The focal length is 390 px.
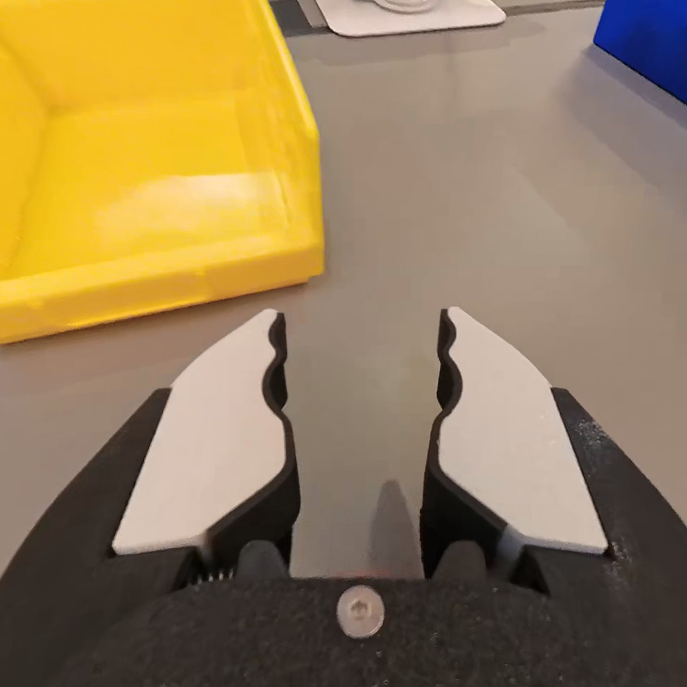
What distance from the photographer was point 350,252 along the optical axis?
0.894 feet

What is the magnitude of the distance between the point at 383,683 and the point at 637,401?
0.752ft

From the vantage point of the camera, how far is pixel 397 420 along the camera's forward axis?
0.680ft

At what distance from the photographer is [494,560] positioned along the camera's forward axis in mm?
65

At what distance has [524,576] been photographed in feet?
0.199

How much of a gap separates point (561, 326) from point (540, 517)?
20.6 centimetres

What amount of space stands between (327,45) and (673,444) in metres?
0.503

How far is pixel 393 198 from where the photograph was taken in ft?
0.992

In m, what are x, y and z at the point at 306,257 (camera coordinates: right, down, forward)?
(-0.019, -0.047, 0.214)

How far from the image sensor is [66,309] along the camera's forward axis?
0.673 feet

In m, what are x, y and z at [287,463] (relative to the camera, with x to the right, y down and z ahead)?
(-0.010, 0.022, 0.074)

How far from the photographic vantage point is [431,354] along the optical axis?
22.8 centimetres

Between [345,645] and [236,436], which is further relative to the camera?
[236,436]

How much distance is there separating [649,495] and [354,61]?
1.619 ft

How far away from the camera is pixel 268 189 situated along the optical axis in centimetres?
31.0
